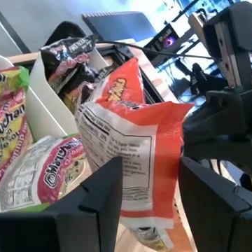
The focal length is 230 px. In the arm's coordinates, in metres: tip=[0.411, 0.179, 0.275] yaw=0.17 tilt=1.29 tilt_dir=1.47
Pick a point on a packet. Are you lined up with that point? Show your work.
Packet: pixel (134, 146)
Spot straight below the gripper: (150, 167)
Error right in the picture: about -0.012 m
Error up in the picture: about 0.004 m
Picture right, in the arm's axes = (cos(yaw), sin(yaw)) = (cos(0.17), sin(0.17)) = (0.986, 0.169)
Picture up, in the arm's axes = (-sin(yaw), cos(yaw)) = (-0.169, 0.986)
Move = error right * picture right + error up * picture up = -0.012 * (0.986, 0.169) + 0.004 * (-0.169, 0.986) = (-0.013, 0.002) m
Target = tip + move = (0.411, 0.179) + (-0.013, 0.002) = (0.398, 0.181) m
Length of the move = sqrt((-0.013)^2 + 0.002^2) = 0.013 m
Lined up (within 0.02 m)? 0.013 < 0.02, so yes
